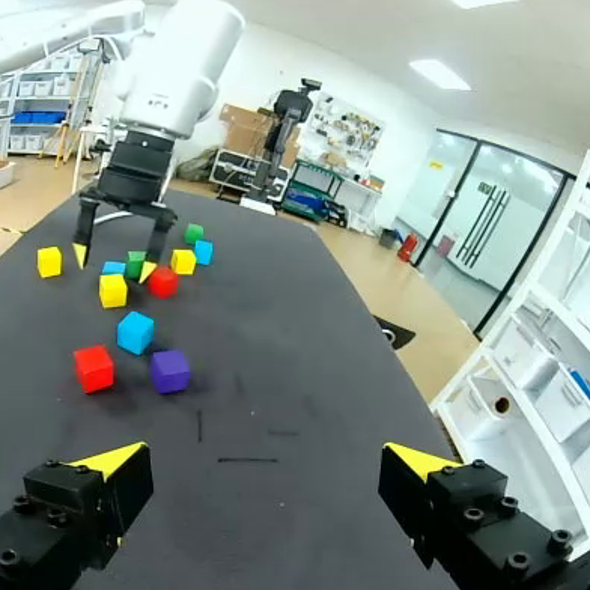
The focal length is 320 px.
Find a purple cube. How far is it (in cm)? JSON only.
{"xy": [169, 363], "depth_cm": 29.0}
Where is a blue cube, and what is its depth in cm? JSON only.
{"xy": [136, 331], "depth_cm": 30.8}
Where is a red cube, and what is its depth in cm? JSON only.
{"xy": [92, 361], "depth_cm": 25.3}
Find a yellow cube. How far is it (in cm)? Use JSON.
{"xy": [48, 256], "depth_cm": 34.4}
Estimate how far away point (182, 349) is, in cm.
35.3
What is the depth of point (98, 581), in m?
0.142
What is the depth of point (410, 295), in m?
3.217
